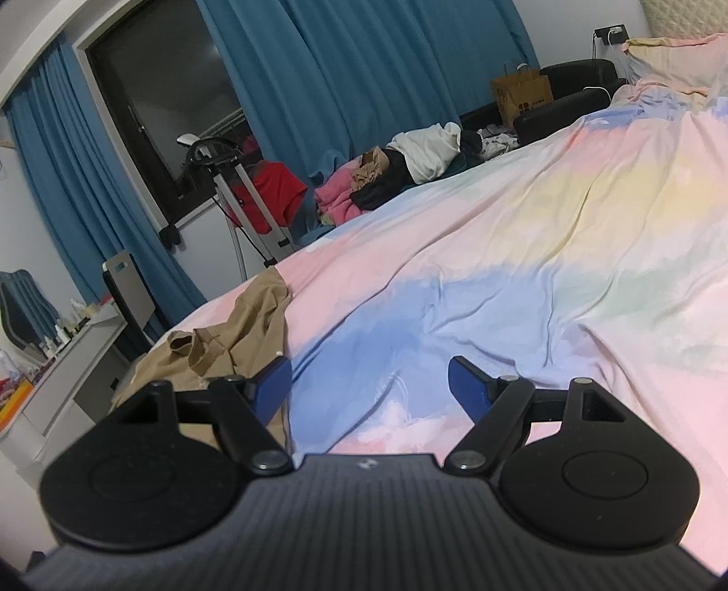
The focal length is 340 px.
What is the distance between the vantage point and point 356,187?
141.3cm

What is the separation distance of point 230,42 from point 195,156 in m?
0.801

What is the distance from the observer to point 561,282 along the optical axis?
0.340 m

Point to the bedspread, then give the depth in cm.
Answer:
(500, 272), 40.7 cm

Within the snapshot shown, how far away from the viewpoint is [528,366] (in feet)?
0.858

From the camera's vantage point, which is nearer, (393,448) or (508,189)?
(393,448)

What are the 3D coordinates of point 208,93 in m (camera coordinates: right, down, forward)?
(-0.909, -1.055, 1.525)

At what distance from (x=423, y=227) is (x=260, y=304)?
299mm

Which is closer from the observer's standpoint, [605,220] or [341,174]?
[605,220]

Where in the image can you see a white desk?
(68, 363)

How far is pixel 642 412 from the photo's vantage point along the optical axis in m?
0.170

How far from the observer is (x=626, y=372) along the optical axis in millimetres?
197

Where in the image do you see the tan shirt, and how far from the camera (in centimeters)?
[227, 336], 51.0 centimeters

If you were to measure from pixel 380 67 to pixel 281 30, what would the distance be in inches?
21.32

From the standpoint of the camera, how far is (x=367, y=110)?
5.125 feet

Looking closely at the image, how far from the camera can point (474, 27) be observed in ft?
4.612

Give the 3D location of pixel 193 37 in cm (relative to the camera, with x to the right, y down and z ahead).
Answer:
(-101.0, -139.7, 134.9)

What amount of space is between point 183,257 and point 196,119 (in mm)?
798

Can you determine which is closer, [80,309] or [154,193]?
[80,309]

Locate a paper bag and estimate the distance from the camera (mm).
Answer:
(521,92), 1347 mm

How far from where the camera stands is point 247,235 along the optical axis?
1185 mm
